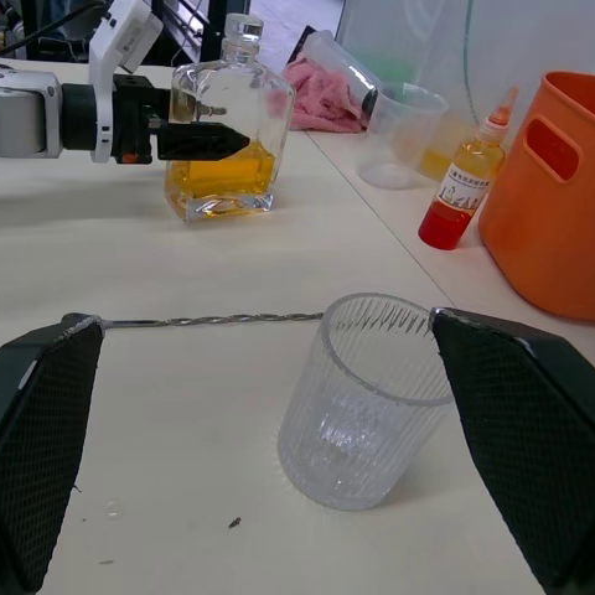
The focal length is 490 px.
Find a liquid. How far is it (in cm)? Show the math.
Pixel: (228, 186)
Edges: (166, 194), (272, 173)
Apparent span = sqrt((272 - 166)^2 + (194 - 173)^2) = 108 px
Real span ≈ 9.4 cm
Depth = focal length * real span / apparent span = 490 * 9.4 / 108 = 42.6 cm
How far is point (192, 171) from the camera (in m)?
0.396
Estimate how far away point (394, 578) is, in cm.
22.9
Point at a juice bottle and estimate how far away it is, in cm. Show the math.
Pixel: (479, 158)
Edges: (454, 157), (494, 177)
Apparent span = sqrt((494 - 454)^2 + (177 - 157)^2) = 45 px
Real span ≈ 3.7 cm
Depth = focal length * real span / apparent span = 490 * 3.7 / 45 = 40.3 cm
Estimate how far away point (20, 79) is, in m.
0.333
